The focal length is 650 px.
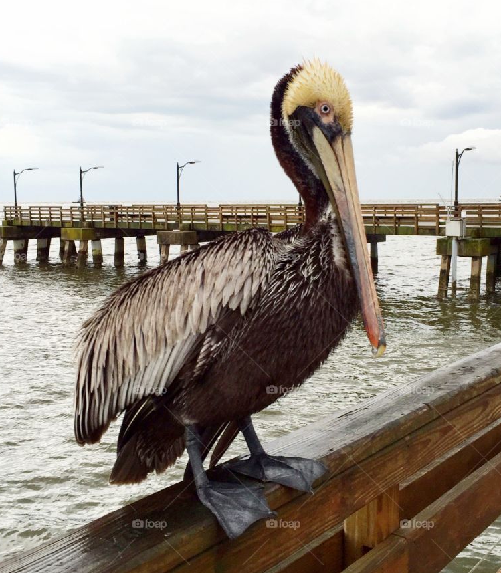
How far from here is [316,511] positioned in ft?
5.26

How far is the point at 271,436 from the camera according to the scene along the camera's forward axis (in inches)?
363

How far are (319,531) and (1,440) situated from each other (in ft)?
28.9

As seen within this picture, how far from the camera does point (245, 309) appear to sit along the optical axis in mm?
1815

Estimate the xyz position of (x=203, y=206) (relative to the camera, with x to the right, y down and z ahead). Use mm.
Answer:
(-2042, -3509, 28691)

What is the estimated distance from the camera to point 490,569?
19.6 ft

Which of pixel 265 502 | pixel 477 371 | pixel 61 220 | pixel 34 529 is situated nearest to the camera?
pixel 265 502

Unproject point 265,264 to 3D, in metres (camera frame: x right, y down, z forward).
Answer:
(0.04, -0.06, 1.85)

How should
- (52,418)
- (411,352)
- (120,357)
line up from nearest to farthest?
1. (120,357)
2. (52,418)
3. (411,352)

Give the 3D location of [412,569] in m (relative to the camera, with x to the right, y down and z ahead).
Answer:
(0.46, 0.81, 1.85)

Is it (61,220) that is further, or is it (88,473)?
(61,220)

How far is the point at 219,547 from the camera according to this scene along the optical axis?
53.3 inches

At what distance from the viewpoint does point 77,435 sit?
1.95 metres

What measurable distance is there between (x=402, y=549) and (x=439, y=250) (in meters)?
20.3

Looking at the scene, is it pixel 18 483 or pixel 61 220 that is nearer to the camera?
pixel 18 483

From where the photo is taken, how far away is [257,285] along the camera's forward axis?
1818 millimetres

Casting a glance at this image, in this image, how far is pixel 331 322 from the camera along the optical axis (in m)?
1.84

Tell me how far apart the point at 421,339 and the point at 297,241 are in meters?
14.0

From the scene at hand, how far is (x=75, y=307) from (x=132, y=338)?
19.9 metres

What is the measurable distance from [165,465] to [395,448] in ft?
2.40

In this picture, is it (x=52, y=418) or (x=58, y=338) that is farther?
(x=58, y=338)

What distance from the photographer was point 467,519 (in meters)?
2.11

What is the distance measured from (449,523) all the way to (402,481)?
311mm
